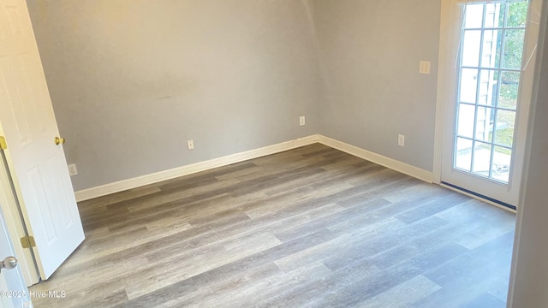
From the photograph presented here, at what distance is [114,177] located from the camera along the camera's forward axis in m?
4.14

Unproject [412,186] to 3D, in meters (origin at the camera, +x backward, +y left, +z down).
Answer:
(-3.80, -1.33, 0.32)

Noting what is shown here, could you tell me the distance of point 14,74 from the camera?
2.47 m

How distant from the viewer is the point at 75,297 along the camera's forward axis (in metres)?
2.53

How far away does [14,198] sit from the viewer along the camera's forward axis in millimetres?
2510

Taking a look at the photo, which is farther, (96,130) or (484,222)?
(96,130)

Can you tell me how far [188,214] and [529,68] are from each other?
9.67 feet

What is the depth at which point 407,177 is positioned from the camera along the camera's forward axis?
403cm

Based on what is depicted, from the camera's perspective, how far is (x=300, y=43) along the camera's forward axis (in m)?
4.87

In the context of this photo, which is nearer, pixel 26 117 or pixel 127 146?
pixel 26 117

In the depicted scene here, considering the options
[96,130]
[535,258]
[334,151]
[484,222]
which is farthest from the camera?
[334,151]

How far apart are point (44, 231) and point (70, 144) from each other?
53.3 inches

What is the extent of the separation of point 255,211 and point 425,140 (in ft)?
5.94

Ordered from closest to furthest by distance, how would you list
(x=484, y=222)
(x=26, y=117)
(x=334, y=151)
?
1. (x=26, y=117)
2. (x=484, y=222)
3. (x=334, y=151)

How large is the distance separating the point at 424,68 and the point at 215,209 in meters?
2.35

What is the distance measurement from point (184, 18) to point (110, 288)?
8.97ft

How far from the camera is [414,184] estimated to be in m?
3.86

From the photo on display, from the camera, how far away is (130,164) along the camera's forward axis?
419cm

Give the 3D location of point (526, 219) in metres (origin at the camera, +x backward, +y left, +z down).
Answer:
(-0.71, -0.45, 0.12)

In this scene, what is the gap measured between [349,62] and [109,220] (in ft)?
9.97

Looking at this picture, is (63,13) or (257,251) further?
(63,13)

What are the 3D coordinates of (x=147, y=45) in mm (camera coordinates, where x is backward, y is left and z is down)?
(-3969, 1273, -1092)

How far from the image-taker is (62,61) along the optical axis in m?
3.64
